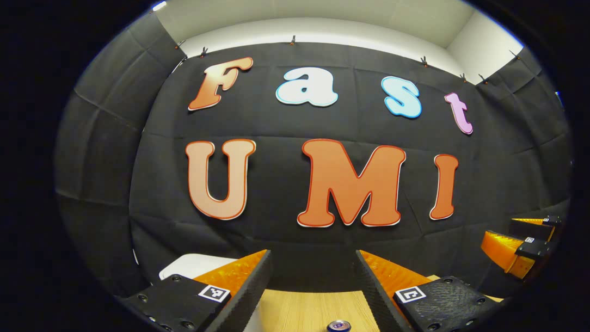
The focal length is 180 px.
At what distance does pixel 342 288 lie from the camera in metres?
0.54

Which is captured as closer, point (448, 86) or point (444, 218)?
point (444, 218)

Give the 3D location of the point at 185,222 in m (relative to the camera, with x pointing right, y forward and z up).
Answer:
(-0.462, 0.586, -0.260)

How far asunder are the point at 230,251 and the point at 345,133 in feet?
2.21

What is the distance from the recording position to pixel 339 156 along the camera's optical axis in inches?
22.57

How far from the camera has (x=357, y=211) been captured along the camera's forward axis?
54.9 cm

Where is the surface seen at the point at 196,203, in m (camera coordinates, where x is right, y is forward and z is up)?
(-0.397, 0.602, -0.166)

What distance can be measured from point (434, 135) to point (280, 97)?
0.68 metres

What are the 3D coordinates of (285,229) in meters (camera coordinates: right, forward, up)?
(-0.037, 0.560, -0.248)

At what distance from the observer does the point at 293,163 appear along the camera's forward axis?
58.9 centimetres

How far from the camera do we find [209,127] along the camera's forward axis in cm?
65.7

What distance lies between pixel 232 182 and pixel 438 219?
0.84 meters

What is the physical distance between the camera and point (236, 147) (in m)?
0.61

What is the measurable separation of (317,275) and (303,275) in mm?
55

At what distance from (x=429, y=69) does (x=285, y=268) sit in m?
1.34

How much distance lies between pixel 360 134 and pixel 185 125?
75.0cm

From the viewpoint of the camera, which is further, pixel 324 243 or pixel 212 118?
pixel 212 118

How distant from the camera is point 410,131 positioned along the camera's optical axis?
58.5 centimetres

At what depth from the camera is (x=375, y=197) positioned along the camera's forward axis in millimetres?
550

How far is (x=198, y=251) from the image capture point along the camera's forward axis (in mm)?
570
